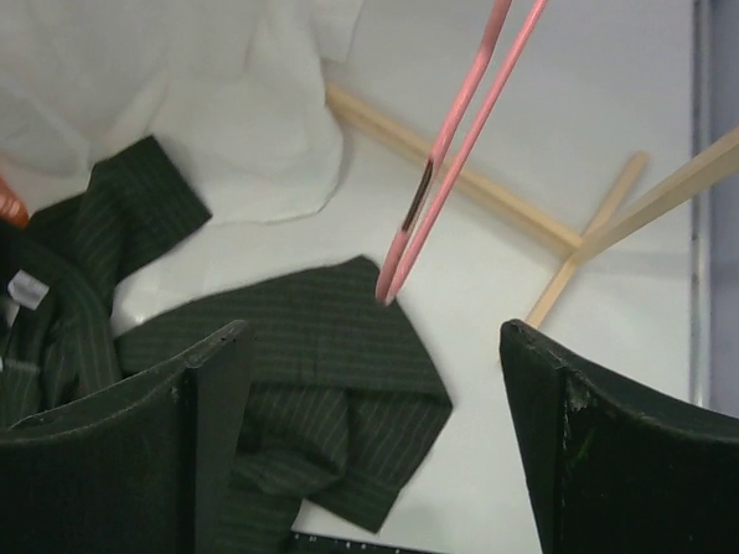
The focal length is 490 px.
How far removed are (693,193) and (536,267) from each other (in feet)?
0.784

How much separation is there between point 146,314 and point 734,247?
2.113ft

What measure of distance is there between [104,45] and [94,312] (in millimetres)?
258

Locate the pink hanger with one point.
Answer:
(464, 97)

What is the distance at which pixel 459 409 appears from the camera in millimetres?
495

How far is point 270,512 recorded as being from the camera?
1.499ft

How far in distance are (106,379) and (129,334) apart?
58mm

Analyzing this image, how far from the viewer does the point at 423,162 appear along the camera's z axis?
1.743ft

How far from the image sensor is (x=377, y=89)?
1.874ft

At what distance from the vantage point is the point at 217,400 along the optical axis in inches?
4.57

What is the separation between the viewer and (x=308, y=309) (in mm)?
485

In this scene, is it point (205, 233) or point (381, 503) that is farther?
point (205, 233)

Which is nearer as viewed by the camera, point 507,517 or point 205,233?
point 507,517

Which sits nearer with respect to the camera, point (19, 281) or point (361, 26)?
point (19, 281)

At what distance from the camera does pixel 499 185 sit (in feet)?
1.772

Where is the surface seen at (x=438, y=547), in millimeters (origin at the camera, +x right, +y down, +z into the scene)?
(67, 264, 470)

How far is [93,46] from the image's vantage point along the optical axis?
0.415 m

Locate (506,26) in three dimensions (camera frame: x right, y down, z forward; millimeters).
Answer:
(166, -304, 582)
